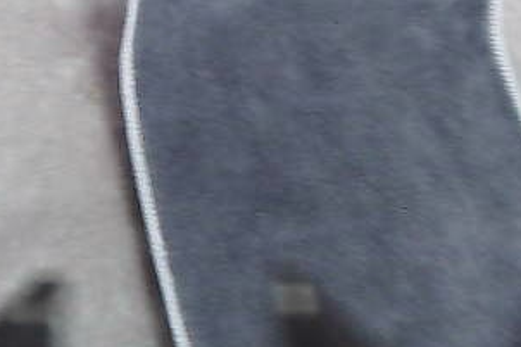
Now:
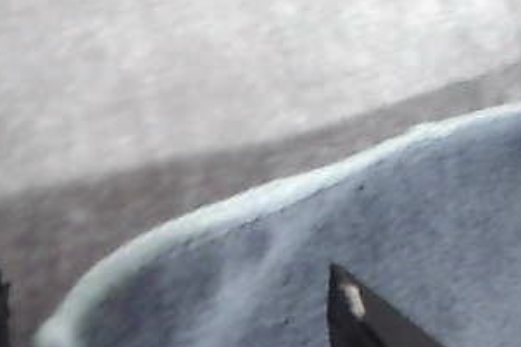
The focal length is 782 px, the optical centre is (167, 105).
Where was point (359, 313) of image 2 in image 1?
on the gripper
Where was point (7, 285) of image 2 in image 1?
on the gripper
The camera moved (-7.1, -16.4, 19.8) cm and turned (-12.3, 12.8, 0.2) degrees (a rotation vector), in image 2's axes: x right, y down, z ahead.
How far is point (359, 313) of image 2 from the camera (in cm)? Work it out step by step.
Same point in image 1: it moves with the camera, so can't triangulate
Depth ~ 10.7 cm
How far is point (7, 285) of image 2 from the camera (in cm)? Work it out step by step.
Same point in image 1: it moves with the camera, so can't triangulate
Depth ~ 11.6 cm
